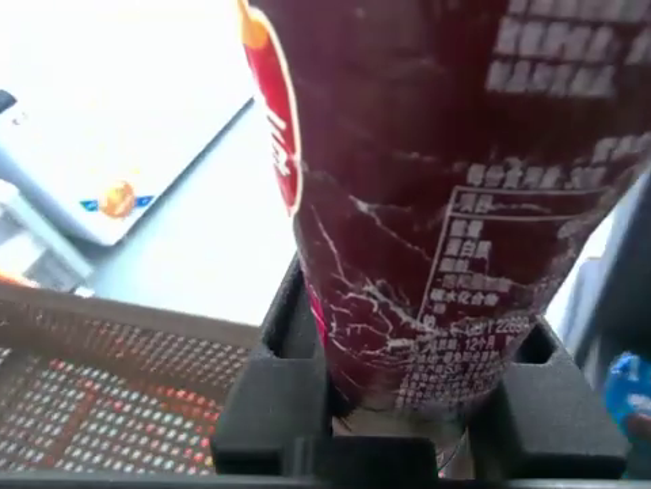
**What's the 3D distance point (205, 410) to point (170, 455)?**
4.2 cm.

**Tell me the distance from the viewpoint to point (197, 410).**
38.6 cm.

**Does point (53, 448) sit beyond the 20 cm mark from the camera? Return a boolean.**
True

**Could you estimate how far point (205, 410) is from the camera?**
38.3 cm.

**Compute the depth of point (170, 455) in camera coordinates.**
36.6 cm.

